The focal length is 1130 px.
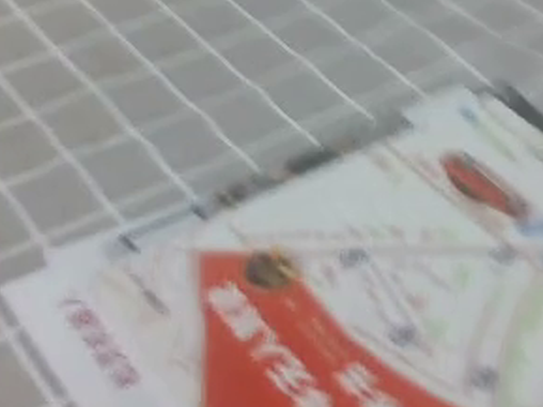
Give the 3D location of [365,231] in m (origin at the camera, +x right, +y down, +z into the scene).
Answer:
(0.046, 0.014, 0.549)

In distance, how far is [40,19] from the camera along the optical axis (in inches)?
28.35

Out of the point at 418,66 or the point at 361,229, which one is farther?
the point at 418,66

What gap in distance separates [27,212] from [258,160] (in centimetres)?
12.6

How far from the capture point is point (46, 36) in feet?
2.321

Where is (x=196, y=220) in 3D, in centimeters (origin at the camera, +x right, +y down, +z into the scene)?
(-3.8, 0.9, 57.5)

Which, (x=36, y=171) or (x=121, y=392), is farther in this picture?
(x=36, y=171)

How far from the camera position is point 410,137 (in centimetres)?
60.1

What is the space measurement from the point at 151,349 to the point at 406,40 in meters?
0.294

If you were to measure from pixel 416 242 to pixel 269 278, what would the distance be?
7.4 cm

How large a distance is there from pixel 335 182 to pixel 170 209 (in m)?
0.087

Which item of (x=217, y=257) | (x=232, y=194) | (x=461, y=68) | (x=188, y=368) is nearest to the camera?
(x=188, y=368)

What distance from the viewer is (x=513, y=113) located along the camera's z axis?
61.5cm

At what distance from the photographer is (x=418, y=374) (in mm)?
485

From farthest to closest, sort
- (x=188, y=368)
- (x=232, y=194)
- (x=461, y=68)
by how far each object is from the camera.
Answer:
(x=461, y=68) → (x=232, y=194) → (x=188, y=368)

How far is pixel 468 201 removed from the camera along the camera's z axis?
56.4cm

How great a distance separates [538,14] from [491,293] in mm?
272

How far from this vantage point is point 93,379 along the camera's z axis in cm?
50.6

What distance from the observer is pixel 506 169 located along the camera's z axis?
0.581m

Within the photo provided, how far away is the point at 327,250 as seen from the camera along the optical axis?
1.767 ft

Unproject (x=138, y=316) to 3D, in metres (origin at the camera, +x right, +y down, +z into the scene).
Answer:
(-0.060, 0.051, 0.513)

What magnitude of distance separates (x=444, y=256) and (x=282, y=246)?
0.252ft

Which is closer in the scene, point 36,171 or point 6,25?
point 36,171
